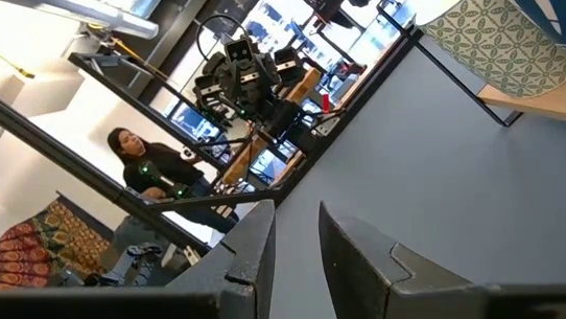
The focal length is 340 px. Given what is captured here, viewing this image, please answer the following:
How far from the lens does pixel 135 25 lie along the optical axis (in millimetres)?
3609

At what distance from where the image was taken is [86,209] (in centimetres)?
348.1

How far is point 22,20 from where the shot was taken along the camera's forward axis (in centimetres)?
292.3

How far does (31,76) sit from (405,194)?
12.976 ft

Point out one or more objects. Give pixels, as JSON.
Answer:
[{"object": "seated person", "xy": [152, 167]}]

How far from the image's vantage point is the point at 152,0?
380.5 cm

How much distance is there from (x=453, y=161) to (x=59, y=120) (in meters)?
4.233

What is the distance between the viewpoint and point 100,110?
12.125ft

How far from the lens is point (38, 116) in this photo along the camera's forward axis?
137.44 inches

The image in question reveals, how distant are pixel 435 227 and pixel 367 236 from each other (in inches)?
11.55

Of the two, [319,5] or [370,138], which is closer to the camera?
[370,138]

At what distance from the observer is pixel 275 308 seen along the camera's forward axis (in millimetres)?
483

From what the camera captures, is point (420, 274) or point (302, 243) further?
point (302, 243)

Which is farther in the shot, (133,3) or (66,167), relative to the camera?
(133,3)

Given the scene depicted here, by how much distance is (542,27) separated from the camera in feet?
0.628

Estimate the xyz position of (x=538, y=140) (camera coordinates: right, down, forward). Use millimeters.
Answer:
(226, -17, 305)

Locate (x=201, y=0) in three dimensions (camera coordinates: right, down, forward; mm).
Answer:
(-948, -1832, 3880)

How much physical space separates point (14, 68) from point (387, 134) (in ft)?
12.398
